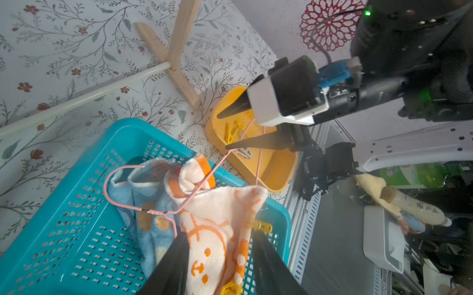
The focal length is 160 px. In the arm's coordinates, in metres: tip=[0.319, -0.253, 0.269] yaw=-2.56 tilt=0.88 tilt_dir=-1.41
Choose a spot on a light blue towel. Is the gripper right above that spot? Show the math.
Light blue towel: at (143, 204)
Spot straight below the gripper: (174, 217)
Offset right in the image ≈ -0.043 m
Offset up in the image ≈ 0.017 m
Image right, in the arm's axes = (cos(yaw), sin(yaw)) = (cos(-2.56), sin(-2.56)) = (-0.836, -0.549)
Image up, in the arm's axes = (-sin(yaw), cos(yaw)) = (0.549, -0.836)
Move = offset right × image right + offset up × image up = -0.043 × (-0.836, -0.549) + 0.017 × (0.549, -0.836) = (0.045, 0.009) m
Goal = tip + move = (0.319, -0.253) + (0.045, 0.009) = (0.364, -0.244) m
Length of the move = √(0.045² + 0.009²) = 0.046 m
Lined up (within 0.02 m)? 0.046 ≥ 0.02, so no
